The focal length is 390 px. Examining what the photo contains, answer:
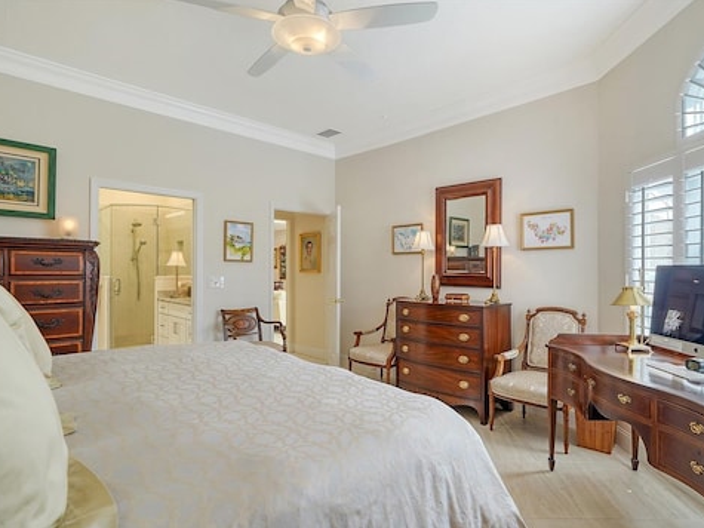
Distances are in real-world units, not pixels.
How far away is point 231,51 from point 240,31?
300 millimetres

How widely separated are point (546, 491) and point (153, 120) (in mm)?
4425

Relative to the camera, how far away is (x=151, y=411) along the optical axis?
1.29 m

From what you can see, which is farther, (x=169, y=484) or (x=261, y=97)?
(x=261, y=97)

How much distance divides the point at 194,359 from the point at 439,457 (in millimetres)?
1336

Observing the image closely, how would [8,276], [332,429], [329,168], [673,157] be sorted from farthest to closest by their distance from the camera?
[329,168] > [8,276] > [673,157] > [332,429]

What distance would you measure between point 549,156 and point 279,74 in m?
2.43

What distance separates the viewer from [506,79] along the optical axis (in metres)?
3.28

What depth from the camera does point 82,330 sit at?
3055 mm

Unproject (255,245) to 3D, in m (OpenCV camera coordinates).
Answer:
(-1.09, -0.22, 4.58)

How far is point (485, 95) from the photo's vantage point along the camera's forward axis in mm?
3582

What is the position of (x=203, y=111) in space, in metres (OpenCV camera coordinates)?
(-1.52, -1.58, 4.16)

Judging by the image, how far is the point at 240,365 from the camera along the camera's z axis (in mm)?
1871

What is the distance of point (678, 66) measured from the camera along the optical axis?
217 cm

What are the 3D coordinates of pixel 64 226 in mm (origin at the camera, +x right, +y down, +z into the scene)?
(-2311, -309, 3344)

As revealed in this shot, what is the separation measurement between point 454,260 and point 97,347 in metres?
4.20

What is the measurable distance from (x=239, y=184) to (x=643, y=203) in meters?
3.82

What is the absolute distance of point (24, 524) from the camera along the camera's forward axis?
2.21ft

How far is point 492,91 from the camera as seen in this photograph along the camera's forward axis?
3496 millimetres

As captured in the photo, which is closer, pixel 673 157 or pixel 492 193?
pixel 673 157

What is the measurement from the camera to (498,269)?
142 inches

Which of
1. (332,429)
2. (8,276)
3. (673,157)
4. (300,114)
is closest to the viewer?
(332,429)

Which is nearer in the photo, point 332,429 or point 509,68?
point 332,429
